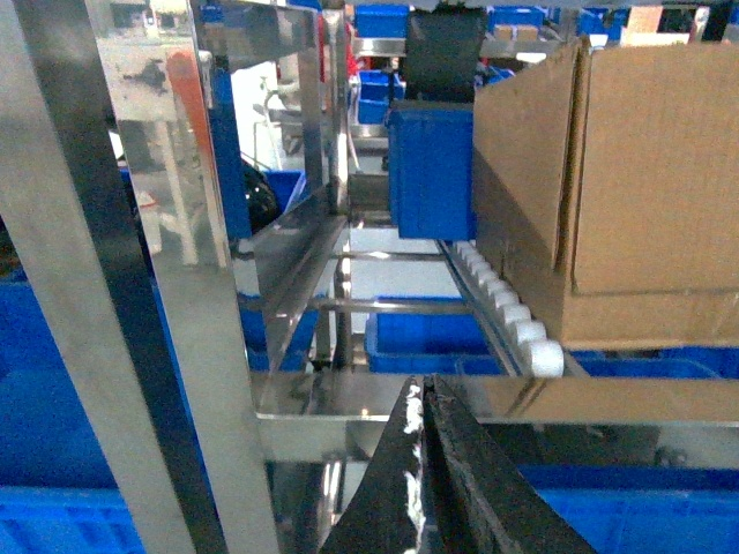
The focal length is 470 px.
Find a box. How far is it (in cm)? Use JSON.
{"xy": [606, 187], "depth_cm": 29.0}
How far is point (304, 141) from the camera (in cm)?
81.9
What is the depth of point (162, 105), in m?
0.191
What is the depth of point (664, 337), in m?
0.328
